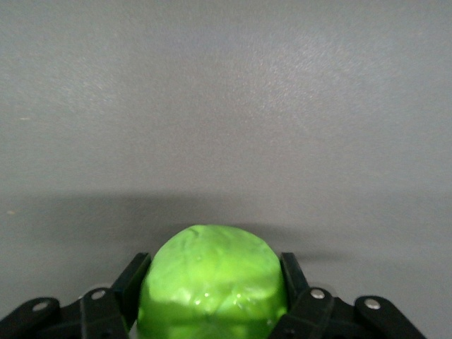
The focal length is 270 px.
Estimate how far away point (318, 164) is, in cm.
18.3
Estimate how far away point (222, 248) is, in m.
0.13
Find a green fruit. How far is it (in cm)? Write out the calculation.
Pixel: (212, 285)
Opposite edges: (143, 282), (283, 282)
Apparent size = 283 − 143 = 140 px
Physical size ≈ 6.4 cm
Depth = focal length × physical size ÷ apparent size = 270 × 6.4 ÷ 140 = 12.3 cm
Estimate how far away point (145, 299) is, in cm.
11.9
